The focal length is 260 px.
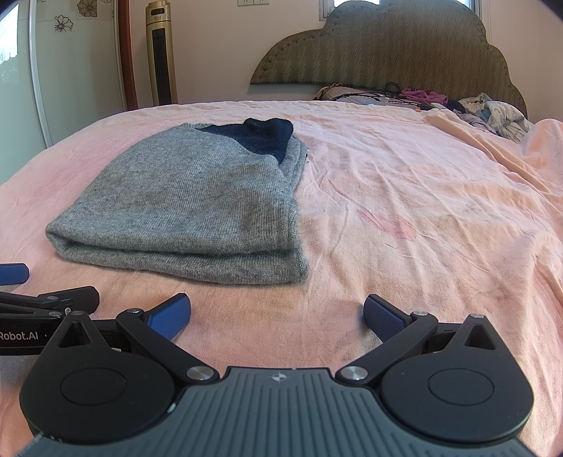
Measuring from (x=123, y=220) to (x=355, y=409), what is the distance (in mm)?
194

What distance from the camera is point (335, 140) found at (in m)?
0.37

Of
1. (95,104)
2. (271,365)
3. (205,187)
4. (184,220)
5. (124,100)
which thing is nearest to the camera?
(271,365)

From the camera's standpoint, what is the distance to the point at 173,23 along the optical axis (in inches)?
40.16

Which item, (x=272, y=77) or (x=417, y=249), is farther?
(x=272, y=77)

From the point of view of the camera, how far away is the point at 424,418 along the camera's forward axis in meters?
0.04

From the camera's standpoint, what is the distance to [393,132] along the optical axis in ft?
1.39

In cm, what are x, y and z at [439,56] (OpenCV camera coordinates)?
(96.6, -107.9, 106.8)

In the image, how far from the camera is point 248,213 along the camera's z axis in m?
0.17

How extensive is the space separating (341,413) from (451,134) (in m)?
0.61

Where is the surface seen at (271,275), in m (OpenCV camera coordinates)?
(-0.004, 0.023, 0.155)

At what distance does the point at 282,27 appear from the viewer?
3.548ft

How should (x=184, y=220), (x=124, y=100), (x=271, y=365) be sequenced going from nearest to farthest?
(x=271, y=365), (x=184, y=220), (x=124, y=100)

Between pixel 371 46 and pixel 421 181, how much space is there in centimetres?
133.7

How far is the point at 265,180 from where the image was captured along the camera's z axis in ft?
0.61

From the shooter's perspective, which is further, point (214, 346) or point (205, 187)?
point (205, 187)

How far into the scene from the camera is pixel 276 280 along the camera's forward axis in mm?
156

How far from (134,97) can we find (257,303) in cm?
167.0

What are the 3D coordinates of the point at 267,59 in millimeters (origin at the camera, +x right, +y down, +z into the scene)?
(-57, -950, 1179)

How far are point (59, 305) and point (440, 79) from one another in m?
1.83

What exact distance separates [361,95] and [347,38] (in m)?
0.46

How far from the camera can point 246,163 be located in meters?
0.21

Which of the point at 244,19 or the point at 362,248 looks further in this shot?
the point at 244,19
